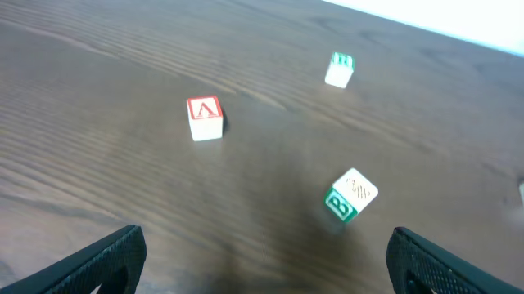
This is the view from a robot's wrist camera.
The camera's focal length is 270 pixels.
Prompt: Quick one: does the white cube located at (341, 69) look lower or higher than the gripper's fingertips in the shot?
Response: higher

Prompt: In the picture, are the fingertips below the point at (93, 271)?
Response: no

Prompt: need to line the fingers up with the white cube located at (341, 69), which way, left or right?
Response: right

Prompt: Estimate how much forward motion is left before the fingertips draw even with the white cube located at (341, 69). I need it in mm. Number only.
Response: 282

